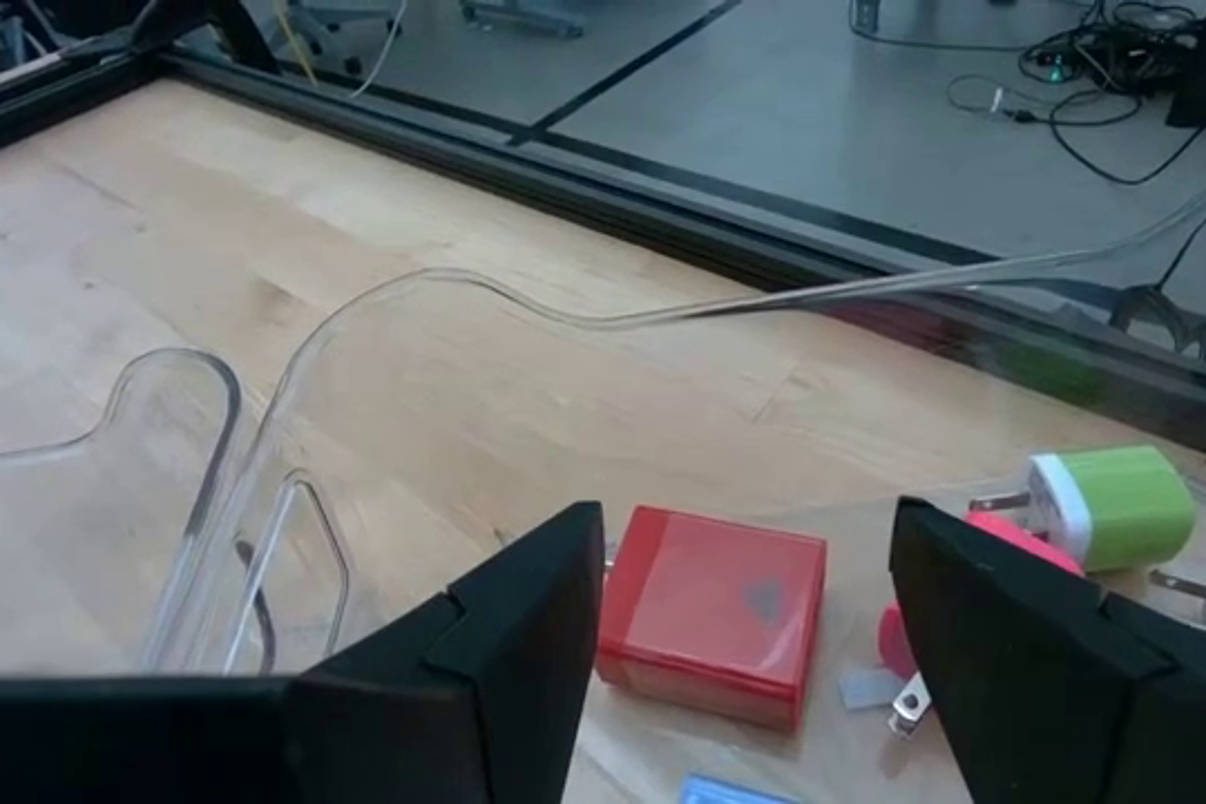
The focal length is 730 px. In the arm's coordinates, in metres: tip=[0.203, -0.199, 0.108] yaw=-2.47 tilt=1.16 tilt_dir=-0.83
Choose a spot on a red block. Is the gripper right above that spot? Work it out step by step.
Red block: at (709, 615)
Spot straight below the gripper: (779, 777)
Gap right in the image ~ -0.014 m
Gap up in the image ~ 0.029 m
Image right, in the arm's axes = (cos(yaw), sin(yaw)) = (cos(-2.47), sin(-2.47)) = (-0.783, -0.622)
Image up, in the arm's axes = (-sin(yaw), cos(yaw)) = (0.622, -0.783)
Move = gap right * image right + gap up * image up = -0.014 * (-0.783, -0.622) + 0.029 * (0.622, -0.783) = (0.029, -0.014) m
Goal = tip + move = (0.203, -0.199) + (0.029, -0.014) = (0.232, -0.213) m
Length of the move = sqrt(0.029**2 + (-0.014)**2) = 0.032 m
Lined up (within 0.02 m)? 0.032 >= 0.02, so no
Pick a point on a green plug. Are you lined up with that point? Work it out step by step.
Green plug: at (1108, 503)
Spot straight below the gripper: (779, 777)
Gap right in the image ~ 0.089 m
Gap up in the image ~ 0.048 m
Image right, in the arm's axes = (cos(yaw), sin(yaw)) = (cos(-2.47), sin(-2.47)) = (-0.783, -0.622)
Image up, in the arm's axes = (-sin(yaw), cos(yaw)) = (0.622, -0.783)
Move = gap right * image right + gap up * image up = 0.089 * (-0.783, -0.622) + 0.048 * (0.622, -0.783) = (-0.040, -0.093) m
Goal = tip + move = (0.203, -0.199) + (-0.040, -0.093) = (0.163, -0.292) m
Length of the move = sqrt((-0.040)**2 + (-0.093)**2) = 0.101 m
Lined up (within 0.02 m)? 0.101 >= 0.02, so no
